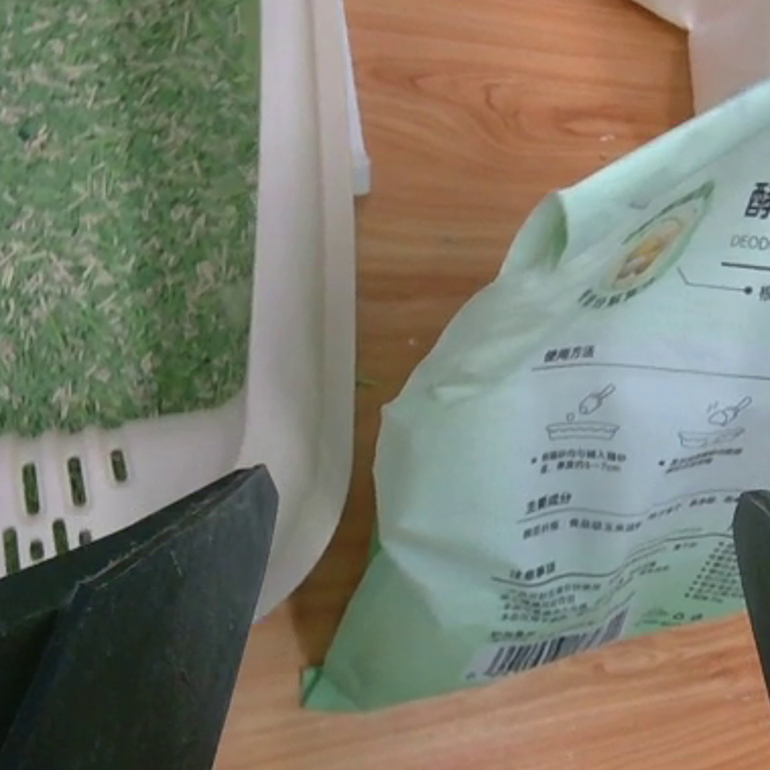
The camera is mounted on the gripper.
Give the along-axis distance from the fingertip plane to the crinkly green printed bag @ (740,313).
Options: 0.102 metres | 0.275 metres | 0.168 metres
0.102 metres
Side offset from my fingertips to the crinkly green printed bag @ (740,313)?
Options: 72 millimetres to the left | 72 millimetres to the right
72 millimetres to the right
